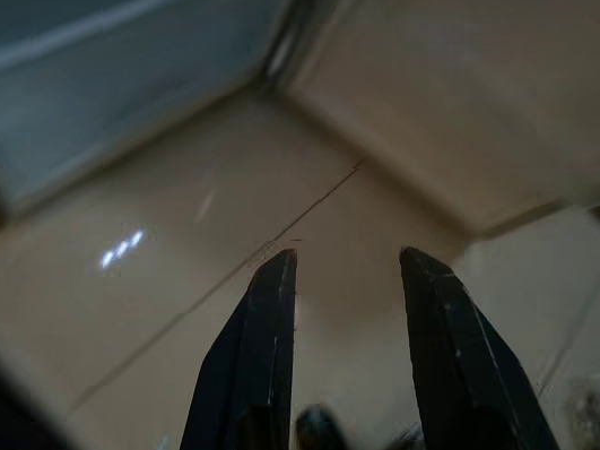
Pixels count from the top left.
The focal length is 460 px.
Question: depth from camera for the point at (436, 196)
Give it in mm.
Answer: The camera is 939 millimeters from the point at (436, 196).

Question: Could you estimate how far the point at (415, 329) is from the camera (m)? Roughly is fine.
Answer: I'd say 0.09 meters.

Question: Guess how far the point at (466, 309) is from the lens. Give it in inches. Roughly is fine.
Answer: 3 inches.

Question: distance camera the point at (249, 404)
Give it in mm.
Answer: I'd estimate 68 millimeters.

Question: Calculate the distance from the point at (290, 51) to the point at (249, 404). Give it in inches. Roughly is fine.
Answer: About 34 inches apart.

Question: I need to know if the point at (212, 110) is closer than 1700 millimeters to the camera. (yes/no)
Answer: Yes

